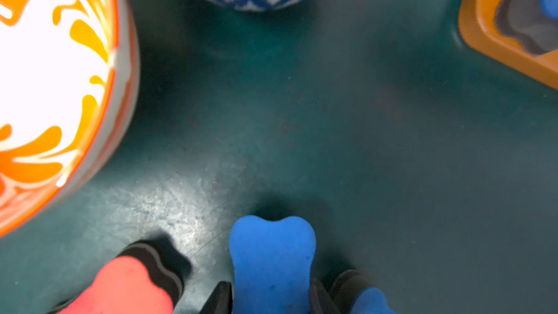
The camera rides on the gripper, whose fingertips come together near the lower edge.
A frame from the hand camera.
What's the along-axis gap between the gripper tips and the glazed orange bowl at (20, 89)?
Around 3.6 centimeters.
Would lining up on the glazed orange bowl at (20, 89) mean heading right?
No.
